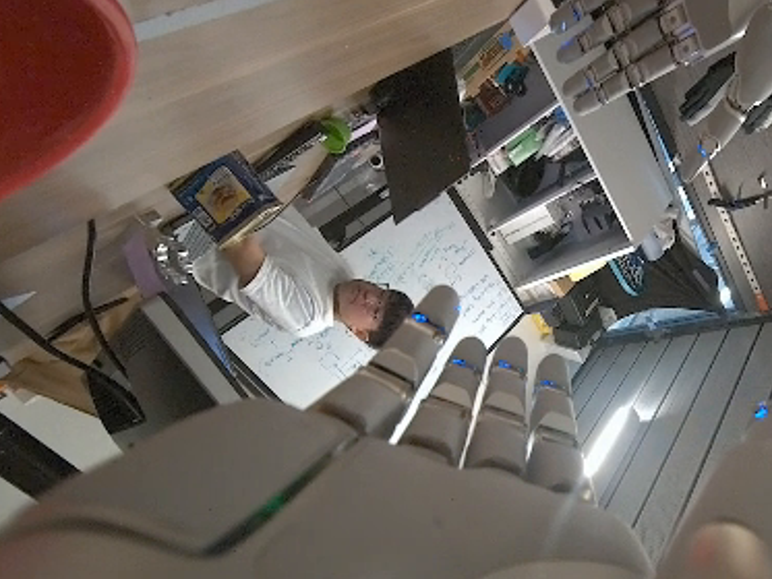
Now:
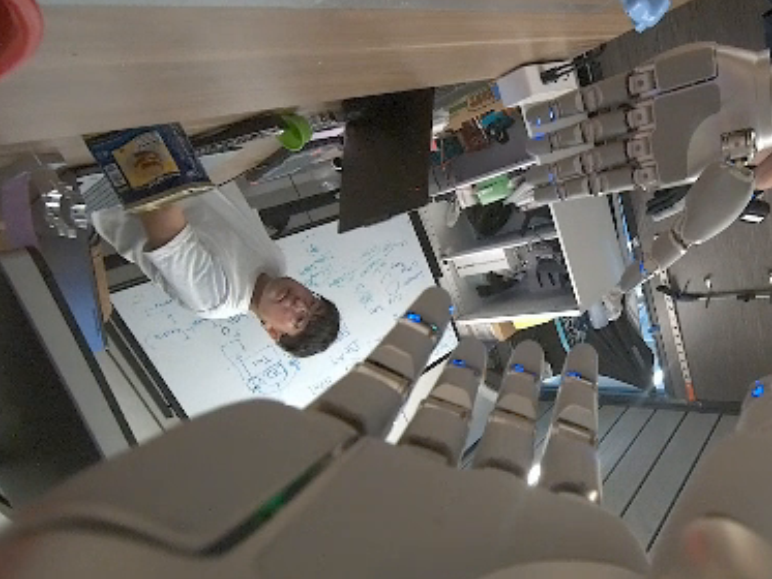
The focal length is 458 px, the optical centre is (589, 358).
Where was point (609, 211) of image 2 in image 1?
[643, 134]
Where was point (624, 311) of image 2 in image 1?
[677, 236]
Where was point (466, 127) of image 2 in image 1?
[483, 89]
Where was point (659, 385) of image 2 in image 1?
[727, 303]
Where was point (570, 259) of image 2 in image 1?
[612, 194]
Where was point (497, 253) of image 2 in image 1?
[540, 211]
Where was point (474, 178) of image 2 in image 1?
[503, 140]
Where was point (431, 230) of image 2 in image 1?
[473, 206]
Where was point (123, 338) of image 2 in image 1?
[242, 373]
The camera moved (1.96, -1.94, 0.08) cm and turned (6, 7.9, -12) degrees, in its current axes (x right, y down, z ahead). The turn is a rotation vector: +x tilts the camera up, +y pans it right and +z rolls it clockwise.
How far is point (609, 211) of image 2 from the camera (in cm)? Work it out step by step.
Match in image 1: (643, 134)
Lens distortion: small, but non-square pixels can throw off triangulation
Depth by eye ~ 178.7 cm
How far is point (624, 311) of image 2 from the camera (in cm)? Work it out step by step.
Match in image 1: (677, 236)
Lens distortion: small, but non-square pixels can throw off triangulation
Depth by eye ~ 192.5 cm
